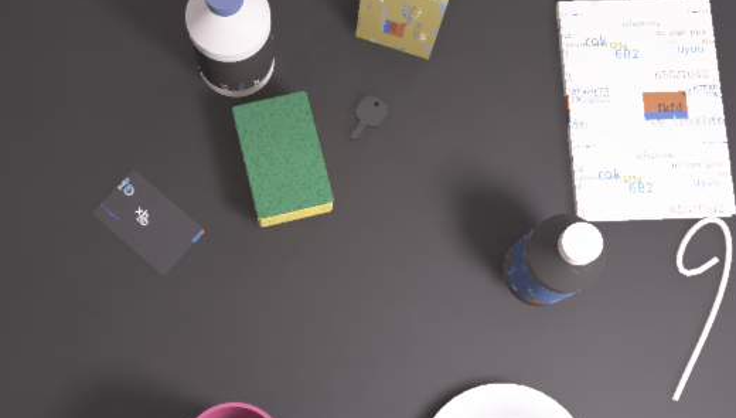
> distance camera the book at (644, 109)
86.0 cm
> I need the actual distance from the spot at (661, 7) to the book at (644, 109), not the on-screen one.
10.2 cm
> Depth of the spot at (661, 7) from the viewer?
88.4 cm
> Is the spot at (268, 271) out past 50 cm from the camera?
yes
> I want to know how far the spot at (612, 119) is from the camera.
85.6 cm
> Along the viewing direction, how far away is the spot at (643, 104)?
86.1 cm
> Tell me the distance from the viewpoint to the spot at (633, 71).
86.8 cm
